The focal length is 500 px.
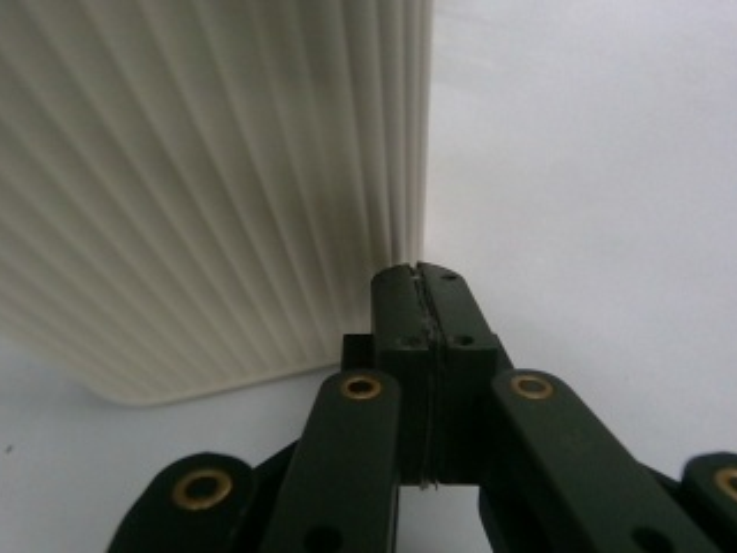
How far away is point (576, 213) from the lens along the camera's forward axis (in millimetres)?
151

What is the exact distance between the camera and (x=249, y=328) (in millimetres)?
94

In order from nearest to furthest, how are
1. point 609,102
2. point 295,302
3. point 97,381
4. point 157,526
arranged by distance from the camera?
point 157,526
point 295,302
point 97,381
point 609,102

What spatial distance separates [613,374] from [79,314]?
0.401ft

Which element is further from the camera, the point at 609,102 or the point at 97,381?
the point at 609,102

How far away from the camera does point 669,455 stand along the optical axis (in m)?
0.115

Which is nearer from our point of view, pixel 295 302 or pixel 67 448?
pixel 295 302

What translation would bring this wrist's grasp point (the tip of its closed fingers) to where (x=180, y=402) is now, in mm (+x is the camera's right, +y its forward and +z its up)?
(-58, 17, -24)

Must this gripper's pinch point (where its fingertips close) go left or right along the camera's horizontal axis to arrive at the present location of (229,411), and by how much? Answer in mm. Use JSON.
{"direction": "left", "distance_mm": 45}

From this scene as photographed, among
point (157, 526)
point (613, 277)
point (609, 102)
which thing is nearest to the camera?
point (157, 526)

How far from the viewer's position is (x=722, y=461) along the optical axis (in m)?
0.059

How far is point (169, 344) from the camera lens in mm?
101

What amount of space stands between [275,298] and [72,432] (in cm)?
8.0

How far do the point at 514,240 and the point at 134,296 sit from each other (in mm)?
106

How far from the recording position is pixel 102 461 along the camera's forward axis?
4.86 inches

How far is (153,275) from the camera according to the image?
77 mm

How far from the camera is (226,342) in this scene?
0.319ft

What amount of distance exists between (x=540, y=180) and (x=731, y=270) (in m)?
0.058

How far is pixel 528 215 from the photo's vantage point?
0.152 m

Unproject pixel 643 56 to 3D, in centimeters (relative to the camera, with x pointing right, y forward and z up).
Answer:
(10.2, 18.3, 8.1)

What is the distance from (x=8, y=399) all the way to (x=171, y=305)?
8.6cm

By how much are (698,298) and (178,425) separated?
142 mm

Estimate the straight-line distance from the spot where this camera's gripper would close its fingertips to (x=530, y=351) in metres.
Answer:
0.039

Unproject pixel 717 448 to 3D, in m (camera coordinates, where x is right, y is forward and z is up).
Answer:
(0.081, 0.115, -0.040)

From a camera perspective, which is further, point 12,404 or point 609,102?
point 609,102

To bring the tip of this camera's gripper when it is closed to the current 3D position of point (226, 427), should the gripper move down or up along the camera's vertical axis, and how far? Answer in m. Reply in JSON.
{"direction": "down", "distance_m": 0.030}

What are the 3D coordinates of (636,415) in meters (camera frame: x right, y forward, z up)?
(0.065, 0.120, -0.034)
